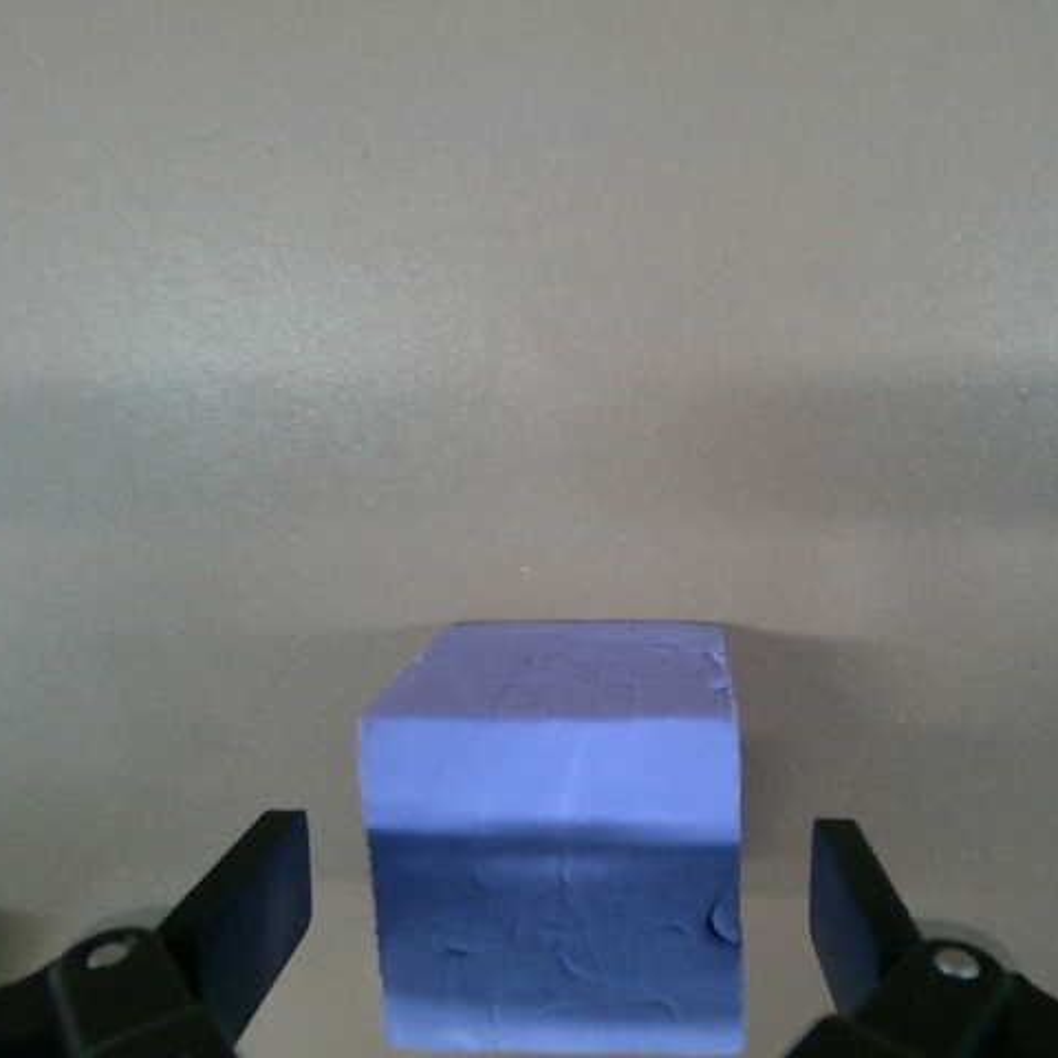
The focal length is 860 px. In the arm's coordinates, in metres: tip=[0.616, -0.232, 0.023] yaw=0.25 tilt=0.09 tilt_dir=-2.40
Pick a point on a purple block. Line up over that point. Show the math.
Purple block: at (552, 765)
Where the gripper would land: (561, 861)
Error right in the image: about 0.004 m
Error up in the image: about 0.032 m
Image right, in the arm's axes = (cos(yaw), sin(yaw)) = (cos(0.25), sin(0.25)) = (0.969, 0.247)
Image up, in the arm's axes = (-sin(yaw), cos(yaw)) = (-0.247, 0.969)
Move = error right * image right + error up * image up = 0.004 * (0.969, 0.247) + 0.032 * (-0.247, 0.969) = (-0.004, 0.032) m
New position = tip + move = (0.616, -0.232) + (-0.004, 0.032) = (0.612, -0.200) m
Distance to move = sqrt((-0.004)^2 + 0.032^2) = 0.032 m
Already lined up (within 0.02 m)? 0.032 >= 0.02, so no
